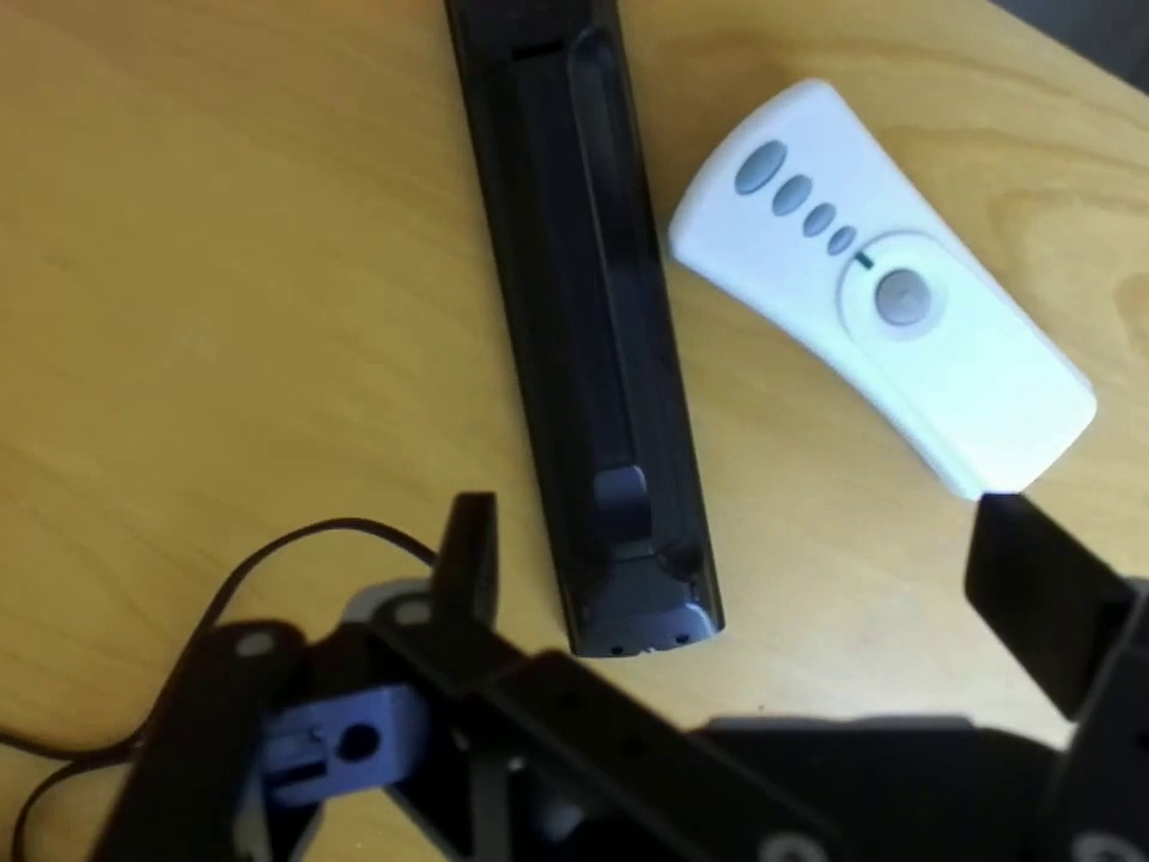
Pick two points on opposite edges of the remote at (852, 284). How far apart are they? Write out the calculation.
True size ≈ 12.9 cm
Opposite edges: (726, 140), (1027, 485)
Size in pixels = √((1027 − 726)² + (485 − 140)²) = 458 px
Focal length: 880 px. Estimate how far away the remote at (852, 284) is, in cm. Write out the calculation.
Depth = focal length × true size ÷ size in pixels = 880 × 12.9 ÷ 458 = 24.8 cm
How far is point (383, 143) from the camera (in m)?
0.270
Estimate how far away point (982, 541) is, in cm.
15.5
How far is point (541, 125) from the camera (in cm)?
24.3
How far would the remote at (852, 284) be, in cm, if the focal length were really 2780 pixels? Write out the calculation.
Depth = focal length × true size ÷ size in pixels = 2780 × 12.9 ÷ 458 = 78.3 cm
